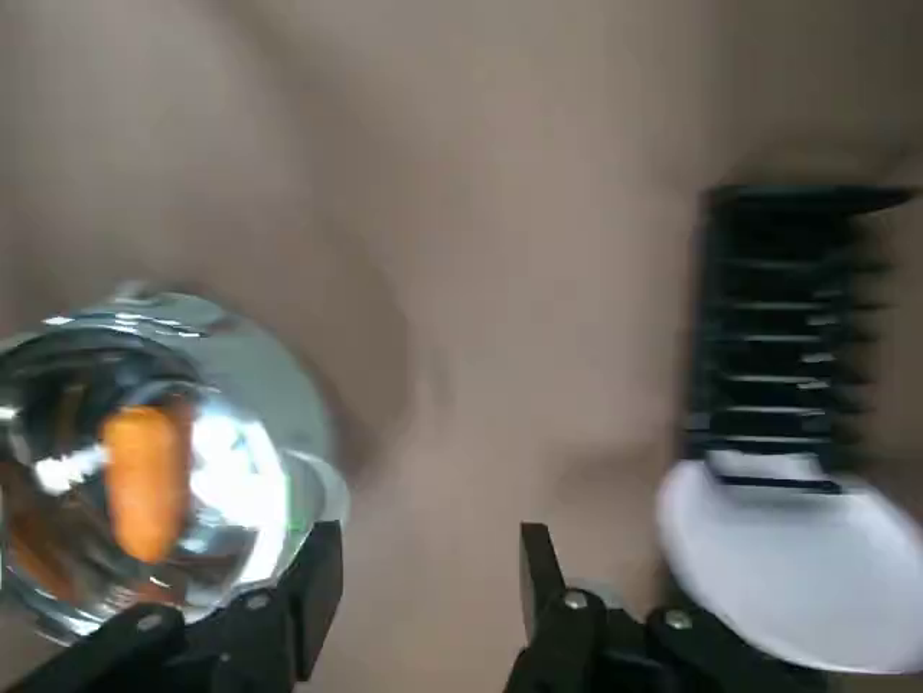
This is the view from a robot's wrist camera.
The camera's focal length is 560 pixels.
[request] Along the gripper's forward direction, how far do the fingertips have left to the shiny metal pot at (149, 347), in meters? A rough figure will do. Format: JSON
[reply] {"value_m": 0.22}
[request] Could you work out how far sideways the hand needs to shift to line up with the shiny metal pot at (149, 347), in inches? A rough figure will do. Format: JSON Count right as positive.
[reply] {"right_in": -8}
